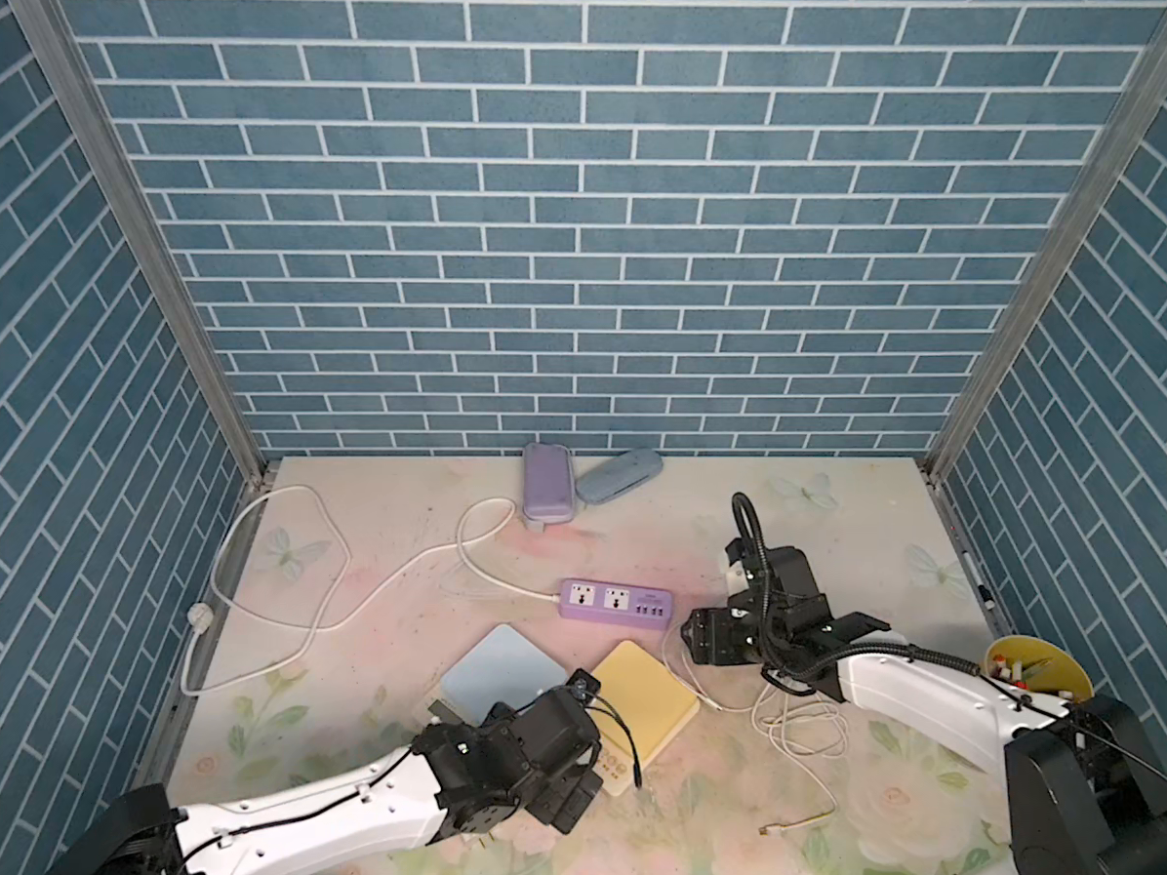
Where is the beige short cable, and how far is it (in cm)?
(825, 815), 86.0 cm
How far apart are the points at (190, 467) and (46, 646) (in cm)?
37.2
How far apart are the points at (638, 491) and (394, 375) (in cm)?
43.1
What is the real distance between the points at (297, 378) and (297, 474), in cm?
17.7
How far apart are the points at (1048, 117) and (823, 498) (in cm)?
58.0
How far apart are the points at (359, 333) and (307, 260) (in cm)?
12.4
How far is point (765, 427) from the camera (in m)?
1.22
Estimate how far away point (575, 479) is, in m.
1.19
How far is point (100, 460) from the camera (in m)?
0.87
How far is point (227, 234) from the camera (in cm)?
95.1
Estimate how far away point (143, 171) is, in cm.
88.8
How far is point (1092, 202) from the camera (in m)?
0.89
